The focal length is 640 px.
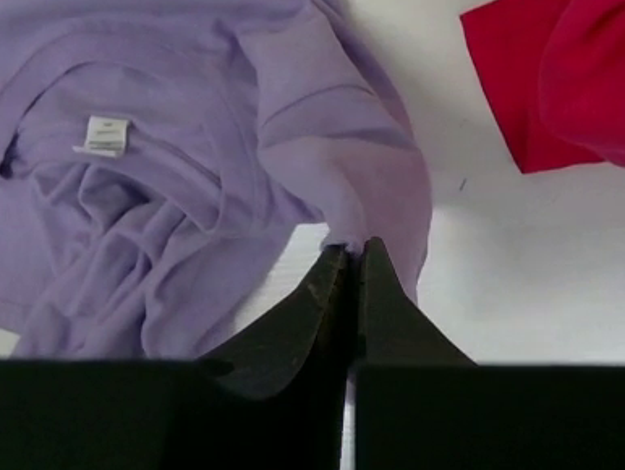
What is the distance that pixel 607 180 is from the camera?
1.122ft

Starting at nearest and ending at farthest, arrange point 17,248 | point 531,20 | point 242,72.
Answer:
point 531,20, point 242,72, point 17,248

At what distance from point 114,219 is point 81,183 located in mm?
29

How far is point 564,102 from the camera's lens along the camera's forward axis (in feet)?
0.862

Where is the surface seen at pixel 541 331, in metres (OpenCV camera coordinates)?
(0.134, 0.057, 0.367)

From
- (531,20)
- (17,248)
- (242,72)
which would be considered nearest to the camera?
(531,20)

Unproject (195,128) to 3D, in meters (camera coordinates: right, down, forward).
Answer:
(-0.069, -0.064, 0.383)

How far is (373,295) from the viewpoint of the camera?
0.107 meters

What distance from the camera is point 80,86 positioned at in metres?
0.407

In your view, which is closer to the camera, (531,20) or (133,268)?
(531,20)

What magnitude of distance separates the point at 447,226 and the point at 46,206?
0.254 metres

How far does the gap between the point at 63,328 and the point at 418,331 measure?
0.383 meters

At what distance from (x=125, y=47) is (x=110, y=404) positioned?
1.293ft

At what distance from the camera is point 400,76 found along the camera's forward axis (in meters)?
0.365

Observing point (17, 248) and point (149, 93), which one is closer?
point (149, 93)

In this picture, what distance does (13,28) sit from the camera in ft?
1.347

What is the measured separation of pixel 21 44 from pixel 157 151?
0.120 m

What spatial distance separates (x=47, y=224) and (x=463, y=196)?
266mm

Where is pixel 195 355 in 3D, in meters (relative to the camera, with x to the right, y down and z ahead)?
(-0.070, 0.072, 0.406)

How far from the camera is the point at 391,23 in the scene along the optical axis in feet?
1.183

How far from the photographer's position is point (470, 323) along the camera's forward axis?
0.378 meters

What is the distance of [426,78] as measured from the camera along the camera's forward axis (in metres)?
0.360

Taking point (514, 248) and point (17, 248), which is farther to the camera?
point (17, 248)
